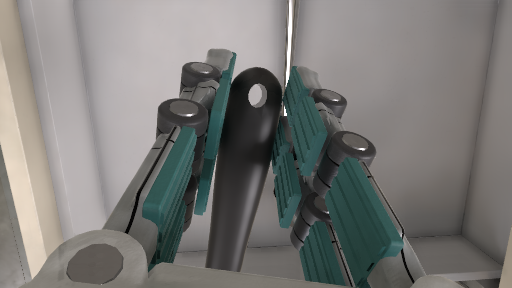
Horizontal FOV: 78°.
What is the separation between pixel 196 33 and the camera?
0.359 m

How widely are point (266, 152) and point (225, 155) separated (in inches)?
0.80

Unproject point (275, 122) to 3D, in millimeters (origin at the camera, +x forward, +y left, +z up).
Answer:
(158, -10, 11)

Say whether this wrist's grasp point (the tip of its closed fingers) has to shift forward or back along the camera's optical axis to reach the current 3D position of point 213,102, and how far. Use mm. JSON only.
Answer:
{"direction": "back", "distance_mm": 34}

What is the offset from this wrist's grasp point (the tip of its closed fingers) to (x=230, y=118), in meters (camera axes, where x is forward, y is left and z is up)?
(0.006, 0.012, 0.002)

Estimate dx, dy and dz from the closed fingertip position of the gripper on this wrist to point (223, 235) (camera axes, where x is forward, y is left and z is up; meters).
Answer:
(0.015, 0.016, -0.058)

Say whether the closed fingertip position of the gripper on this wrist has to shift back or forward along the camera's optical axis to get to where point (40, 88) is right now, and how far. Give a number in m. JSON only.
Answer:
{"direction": "forward", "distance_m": 0.138}

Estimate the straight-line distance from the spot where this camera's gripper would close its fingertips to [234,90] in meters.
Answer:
0.019

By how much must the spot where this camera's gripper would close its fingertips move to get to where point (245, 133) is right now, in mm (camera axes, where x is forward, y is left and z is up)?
(5, 4, -6)

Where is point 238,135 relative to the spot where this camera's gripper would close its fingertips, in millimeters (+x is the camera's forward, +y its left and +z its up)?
(5, 8, -6)

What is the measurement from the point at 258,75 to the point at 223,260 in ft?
0.316

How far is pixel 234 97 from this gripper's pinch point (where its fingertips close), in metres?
0.016

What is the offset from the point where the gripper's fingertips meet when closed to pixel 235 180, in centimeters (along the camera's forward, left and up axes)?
(0.8, 0.9, -2.9)

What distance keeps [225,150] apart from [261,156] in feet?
0.059

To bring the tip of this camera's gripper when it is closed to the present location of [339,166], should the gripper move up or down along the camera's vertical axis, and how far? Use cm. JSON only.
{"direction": "down", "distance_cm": 1.7}

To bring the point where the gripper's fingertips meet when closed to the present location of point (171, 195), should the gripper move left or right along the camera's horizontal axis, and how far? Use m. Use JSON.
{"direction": "left", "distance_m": 0.017}

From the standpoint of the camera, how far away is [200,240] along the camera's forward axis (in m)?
0.425

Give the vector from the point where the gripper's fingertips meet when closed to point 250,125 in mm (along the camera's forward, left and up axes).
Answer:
(4, 2, -2)

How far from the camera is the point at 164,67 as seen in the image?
0.366 m

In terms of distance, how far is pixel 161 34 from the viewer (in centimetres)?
35.6
